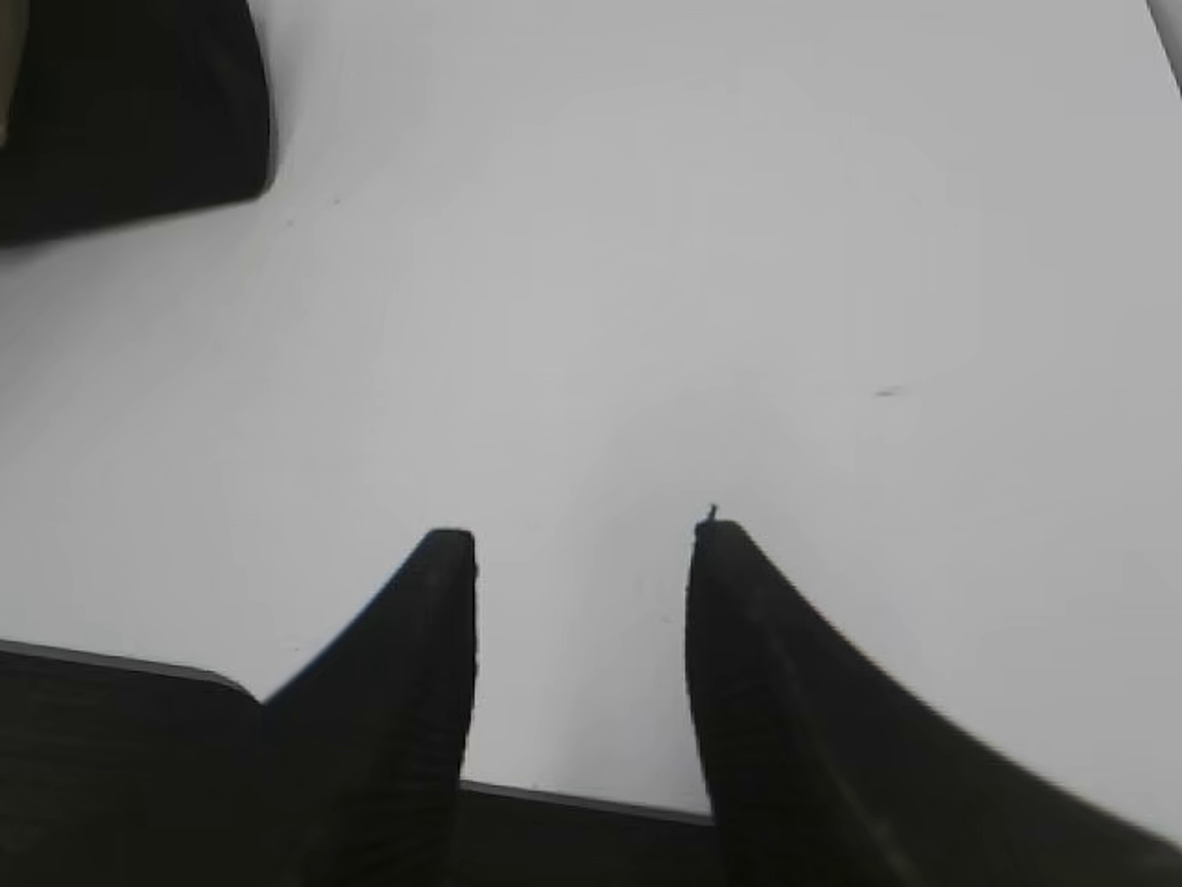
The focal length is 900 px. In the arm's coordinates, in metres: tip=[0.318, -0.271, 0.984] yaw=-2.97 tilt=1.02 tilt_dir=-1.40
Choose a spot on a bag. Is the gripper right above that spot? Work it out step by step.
Bag: at (130, 111)
Going straight down, the gripper lands at: (572, 845)
Gap right in the image ≈ -0.193 m
Gap up in the image ≈ 0.289 m
Image right, in the arm's axes = (cos(yaw), sin(yaw)) = (cos(-2.97), sin(-2.97)) = (-0.985, -0.171)
Image up, in the arm's axes = (-sin(yaw), cos(yaw)) = (0.171, -0.985)
Move = gap right × image right + gap up × image up = -0.193 × (-0.985, -0.171) + 0.289 × (0.171, -0.985) = (0.240, -0.252) m
New position = tip + move = (0.318, -0.271) + (0.240, -0.252) = (0.558, -0.523) m
Distance to move = √(0.240² + (-0.252)²) = 0.348 m
Lined up (within 0.02 m)? 0.348 ≥ 0.02, so no
